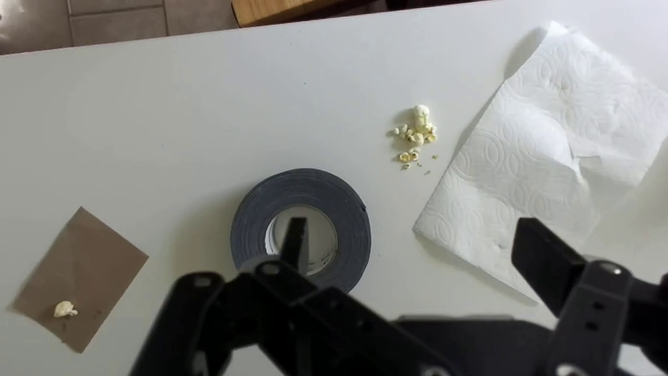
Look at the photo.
The brown card is approximately 10.9 centimetres in width.
The table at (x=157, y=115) and the paper towel at (x=522, y=151) sit about 42.2 centimetres from each other.
